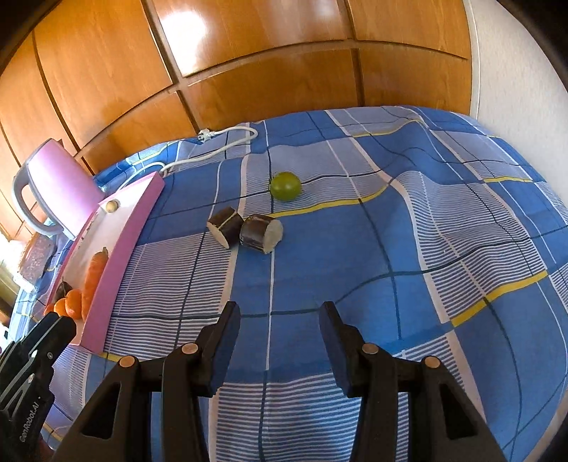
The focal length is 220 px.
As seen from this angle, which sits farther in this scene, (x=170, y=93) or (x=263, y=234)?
(x=170, y=93)

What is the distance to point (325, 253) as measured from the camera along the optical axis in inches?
7.00

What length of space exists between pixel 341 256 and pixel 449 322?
0.101m

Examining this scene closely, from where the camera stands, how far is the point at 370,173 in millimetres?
235

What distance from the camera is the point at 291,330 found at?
141 millimetres

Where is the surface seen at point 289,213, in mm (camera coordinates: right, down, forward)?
(10, -35, 222)

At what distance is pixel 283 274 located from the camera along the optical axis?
17.5cm

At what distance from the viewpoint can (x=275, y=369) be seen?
123 millimetres

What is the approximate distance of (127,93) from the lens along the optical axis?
32.0 cm

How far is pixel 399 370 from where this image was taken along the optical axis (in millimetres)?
63

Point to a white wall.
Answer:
(525, 71)

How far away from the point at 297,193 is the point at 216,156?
7.77 inches

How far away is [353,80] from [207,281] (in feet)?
1.606

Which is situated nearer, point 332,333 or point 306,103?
point 332,333

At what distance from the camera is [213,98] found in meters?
0.382

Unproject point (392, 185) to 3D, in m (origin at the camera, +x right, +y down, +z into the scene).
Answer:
(0.112, -0.061, 0.190)

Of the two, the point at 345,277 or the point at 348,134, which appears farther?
the point at 348,134

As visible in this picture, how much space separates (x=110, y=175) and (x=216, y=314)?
22.26 inches
